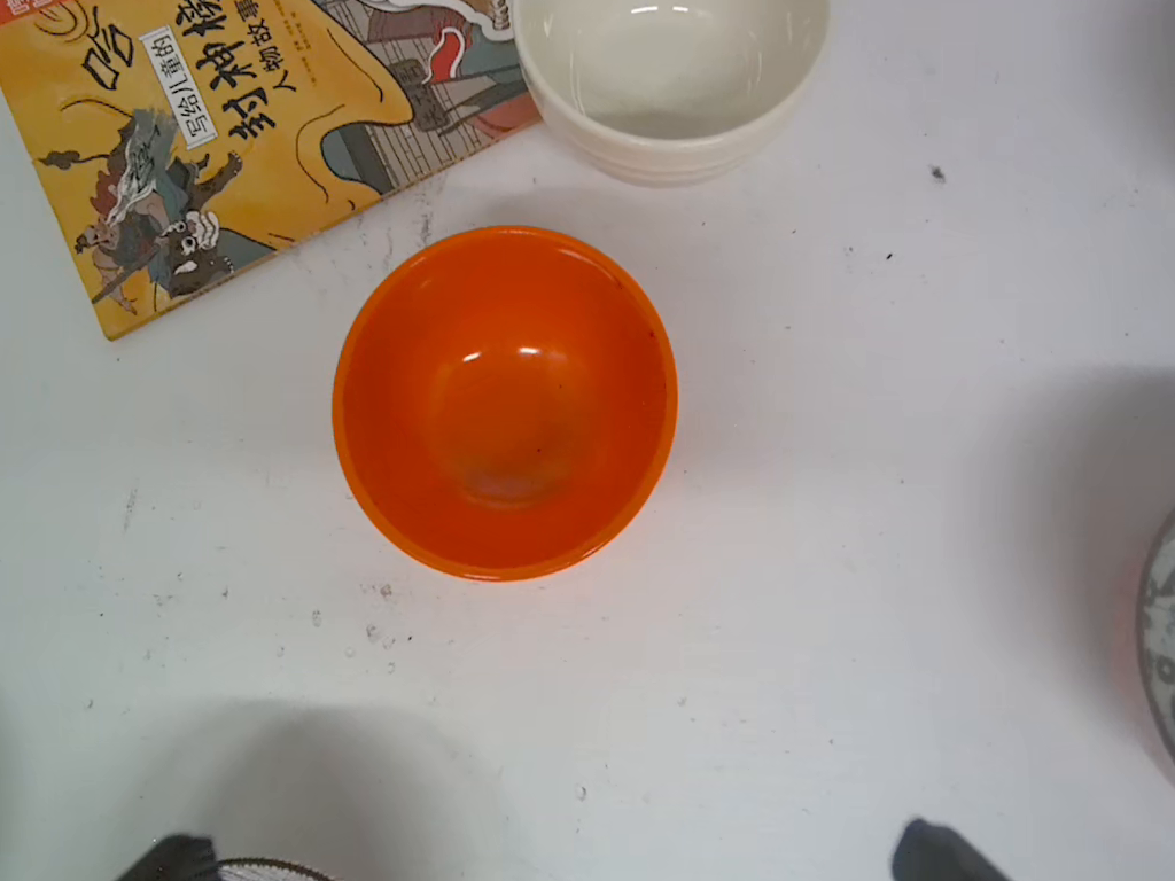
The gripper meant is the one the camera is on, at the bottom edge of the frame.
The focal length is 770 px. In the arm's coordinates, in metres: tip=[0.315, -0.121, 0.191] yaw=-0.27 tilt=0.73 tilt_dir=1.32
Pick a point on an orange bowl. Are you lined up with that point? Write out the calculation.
Orange bowl: pixel (508, 394)
Going straight down, the gripper lands at: (569, 726)
Offset right in the image ≈ -0.021 m
Offset up in the image ≈ 0.108 m
Image right, in the arm's axes = (cos(yaw), sin(yaw)) = (cos(-0.27), sin(-0.27)) = (0.964, -0.267)
Image up, in the arm's axes = (-sin(yaw), cos(yaw)) = (0.267, 0.964)
Move = offset right * image right + offset up * image up = -0.021 * (0.964, -0.267) + 0.108 * (0.267, 0.964) = (0.009, 0.110) m
Target = tip + move = (0.315, -0.121) + (0.009, 0.110) = (0.324, -0.011) m
Distance to move = sqrt(0.009^2 + 0.110^2) = 0.110 m
Lined up (within 0.02 m)? 0.110 >= 0.02, so no
